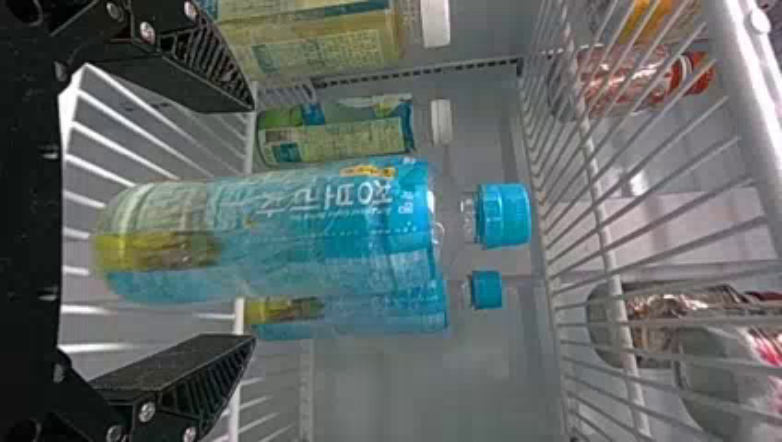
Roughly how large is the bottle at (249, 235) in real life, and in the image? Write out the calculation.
Actual span: about 20.1 cm
Endpoints: (96, 248), (528, 212)
Span in the image = sqrt((528 - 96)^2 + (248 - 212)^2) = 433 px
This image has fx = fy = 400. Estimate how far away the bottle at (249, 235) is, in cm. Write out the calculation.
Depth = focal length * actual span / span in the image = 400 * 20.1 / 433 = 18.6 cm
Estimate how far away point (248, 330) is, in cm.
31.9
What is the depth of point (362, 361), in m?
0.478
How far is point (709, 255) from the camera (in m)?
0.445
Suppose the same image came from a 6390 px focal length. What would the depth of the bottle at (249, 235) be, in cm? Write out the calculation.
Depth = focal length * actual span / span in the image = 6390 * 20.1 / 433 = 296.6 cm
